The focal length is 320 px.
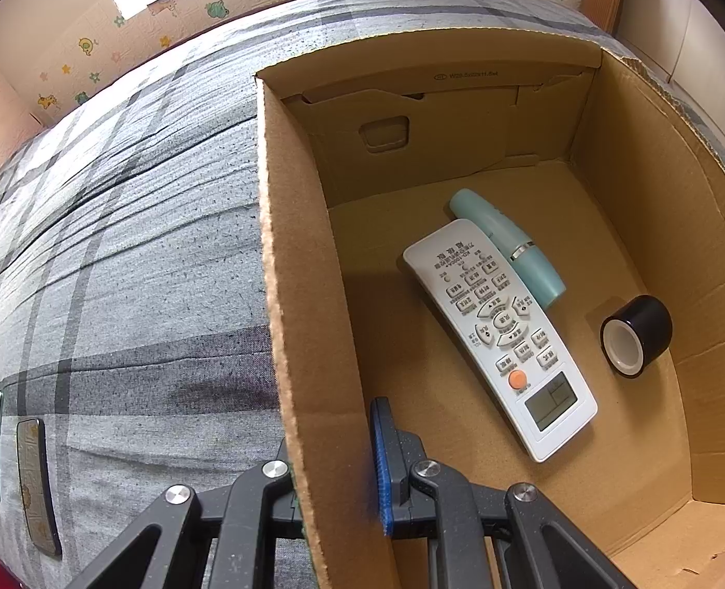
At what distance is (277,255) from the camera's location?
0.261 feet

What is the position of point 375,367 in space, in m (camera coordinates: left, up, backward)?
(-0.007, -0.040, -0.171)

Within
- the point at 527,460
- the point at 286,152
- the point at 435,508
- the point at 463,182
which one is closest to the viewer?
the point at 435,508

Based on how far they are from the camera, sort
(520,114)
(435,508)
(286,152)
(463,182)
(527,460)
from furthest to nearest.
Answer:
(463,182)
(520,114)
(527,460)
(286,152)
(435,508)

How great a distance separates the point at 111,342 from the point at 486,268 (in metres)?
0.28

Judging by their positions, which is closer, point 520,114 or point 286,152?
point 286,152

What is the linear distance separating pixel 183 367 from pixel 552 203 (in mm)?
283

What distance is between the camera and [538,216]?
19.4 cm

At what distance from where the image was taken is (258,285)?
0.20 m

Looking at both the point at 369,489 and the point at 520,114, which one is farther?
the point at 520,114

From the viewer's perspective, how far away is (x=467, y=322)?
0.500 feet

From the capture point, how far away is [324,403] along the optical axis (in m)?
0.07

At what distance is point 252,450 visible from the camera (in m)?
0.16

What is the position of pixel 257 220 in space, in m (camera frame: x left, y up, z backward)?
(0.079, 0.058, -0.231)

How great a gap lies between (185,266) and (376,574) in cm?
24.0

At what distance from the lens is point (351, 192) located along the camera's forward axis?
8.43 inches

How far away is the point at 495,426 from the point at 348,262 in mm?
131

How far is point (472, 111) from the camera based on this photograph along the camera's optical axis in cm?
16.8

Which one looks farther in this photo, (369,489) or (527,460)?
(527,460)

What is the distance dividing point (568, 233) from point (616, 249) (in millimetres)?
43

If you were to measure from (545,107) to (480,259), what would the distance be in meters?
0.13

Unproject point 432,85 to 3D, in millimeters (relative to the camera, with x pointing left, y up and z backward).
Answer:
(-40, 119, -149)

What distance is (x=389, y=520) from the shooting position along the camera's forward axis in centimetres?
6.4
